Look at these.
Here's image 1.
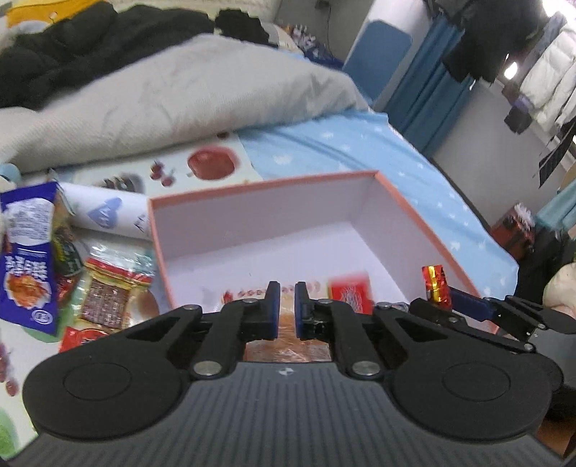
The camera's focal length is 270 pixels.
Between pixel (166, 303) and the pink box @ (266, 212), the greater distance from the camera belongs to the pink box @ (266, 212).
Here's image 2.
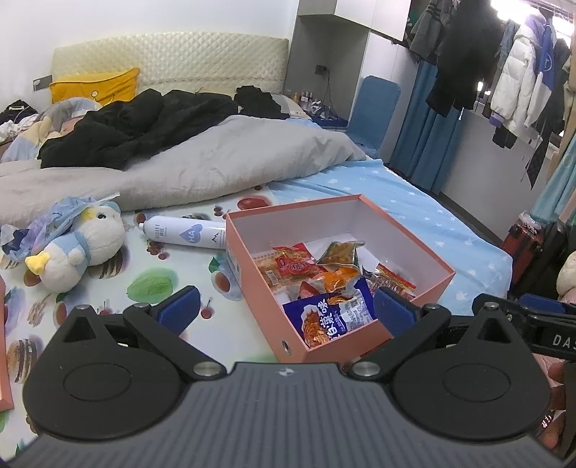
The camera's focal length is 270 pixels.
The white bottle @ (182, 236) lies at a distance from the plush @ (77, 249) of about 227 mm.
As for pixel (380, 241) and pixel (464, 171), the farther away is pixel (464, 171).
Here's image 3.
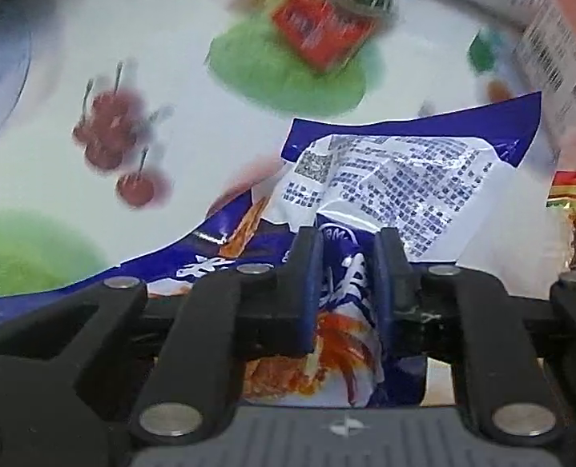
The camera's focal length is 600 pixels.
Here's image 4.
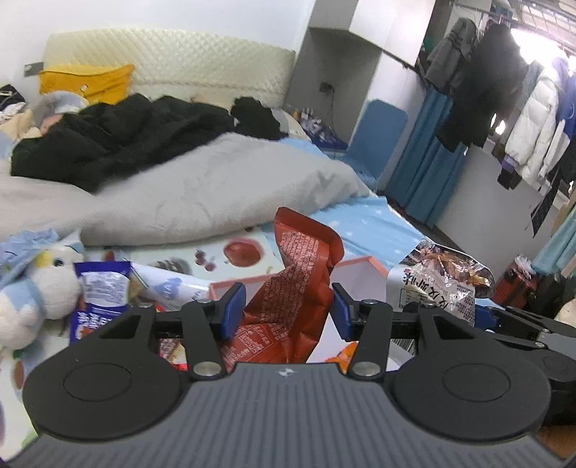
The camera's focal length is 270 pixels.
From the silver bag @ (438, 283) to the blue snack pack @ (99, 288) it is 448 mm.
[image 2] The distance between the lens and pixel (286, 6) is 1618 mm.
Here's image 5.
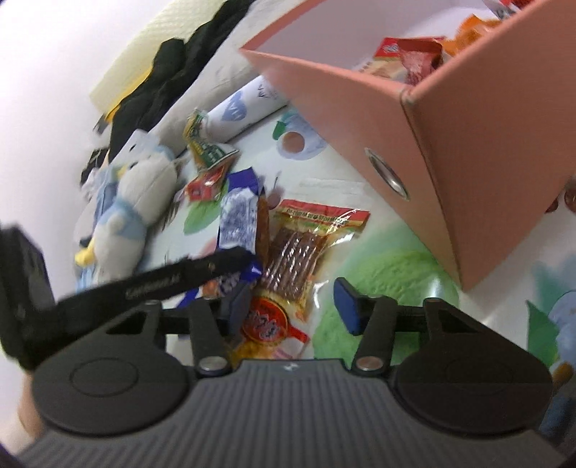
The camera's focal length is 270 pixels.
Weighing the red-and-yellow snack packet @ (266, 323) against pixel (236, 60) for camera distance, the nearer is the red-and-yellow snack packet @ (266, 323).
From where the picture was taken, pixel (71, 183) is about 1437 mm away.
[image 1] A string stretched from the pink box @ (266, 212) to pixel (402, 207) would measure 199 mm.
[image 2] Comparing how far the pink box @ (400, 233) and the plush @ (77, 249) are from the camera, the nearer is the plush.
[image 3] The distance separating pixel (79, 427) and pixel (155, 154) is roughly 240 mm.
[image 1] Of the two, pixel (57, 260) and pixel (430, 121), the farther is pixel (430, 121).
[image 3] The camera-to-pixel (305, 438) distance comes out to 63 mm.
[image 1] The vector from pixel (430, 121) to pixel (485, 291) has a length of 1902 mm.
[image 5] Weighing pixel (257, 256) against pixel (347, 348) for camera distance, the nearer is pixel (347, 348).
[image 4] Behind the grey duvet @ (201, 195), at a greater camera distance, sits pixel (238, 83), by 1050 mm.
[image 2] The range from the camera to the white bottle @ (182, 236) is 540 mm.
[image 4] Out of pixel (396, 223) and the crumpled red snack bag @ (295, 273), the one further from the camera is pixel (396, 223).
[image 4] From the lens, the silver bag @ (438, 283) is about 179 mm away.
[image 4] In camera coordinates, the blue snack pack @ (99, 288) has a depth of 344 mm.
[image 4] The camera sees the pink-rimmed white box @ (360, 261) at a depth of 530 mm.
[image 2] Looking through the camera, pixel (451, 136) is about 1959 mm away.
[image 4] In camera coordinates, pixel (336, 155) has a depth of 1896 mm.
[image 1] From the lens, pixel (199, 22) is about 575 mm away.
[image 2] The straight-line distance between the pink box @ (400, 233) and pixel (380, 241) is 68 mm.
